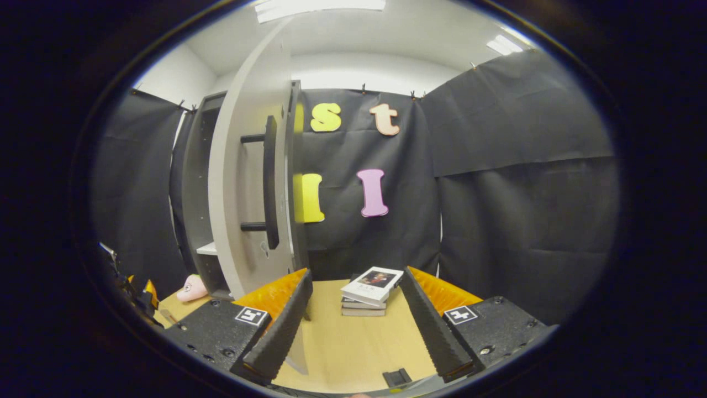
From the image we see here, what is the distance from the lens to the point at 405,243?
3.494ft

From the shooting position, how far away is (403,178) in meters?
1.065

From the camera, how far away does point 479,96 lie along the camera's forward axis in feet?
1.899

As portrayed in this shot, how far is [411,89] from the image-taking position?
108.1cm

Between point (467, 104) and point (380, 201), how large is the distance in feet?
2.759

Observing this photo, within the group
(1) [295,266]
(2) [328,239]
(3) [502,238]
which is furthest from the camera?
(2) [328,239]

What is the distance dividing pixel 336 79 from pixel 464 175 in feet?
3.909

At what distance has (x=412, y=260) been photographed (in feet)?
3.527

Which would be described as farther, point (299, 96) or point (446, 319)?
point (299, 96)

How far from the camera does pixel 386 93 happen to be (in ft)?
3.514

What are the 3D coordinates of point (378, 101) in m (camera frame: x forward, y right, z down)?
(1.060, 0.171, -0.822)

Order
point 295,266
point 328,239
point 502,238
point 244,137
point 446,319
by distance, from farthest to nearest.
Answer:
point 328,239
point 502,238
point 295,266
point 244,137
point 446,319

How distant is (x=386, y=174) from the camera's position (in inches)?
40.75

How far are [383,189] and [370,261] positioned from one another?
1.661ft

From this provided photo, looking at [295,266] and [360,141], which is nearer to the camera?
[295,266]

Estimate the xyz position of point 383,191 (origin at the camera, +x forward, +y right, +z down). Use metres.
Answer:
(1.032, 0.171, -0.078)

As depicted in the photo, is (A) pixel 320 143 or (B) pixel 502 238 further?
(A) pixel 320 143

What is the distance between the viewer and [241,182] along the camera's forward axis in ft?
0.501

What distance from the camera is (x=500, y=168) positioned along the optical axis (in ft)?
1.948

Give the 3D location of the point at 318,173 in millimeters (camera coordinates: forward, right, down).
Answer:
(998, -207, -193)

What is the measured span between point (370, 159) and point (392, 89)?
718 mm

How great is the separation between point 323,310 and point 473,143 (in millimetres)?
1167

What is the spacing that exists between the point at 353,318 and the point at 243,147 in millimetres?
747
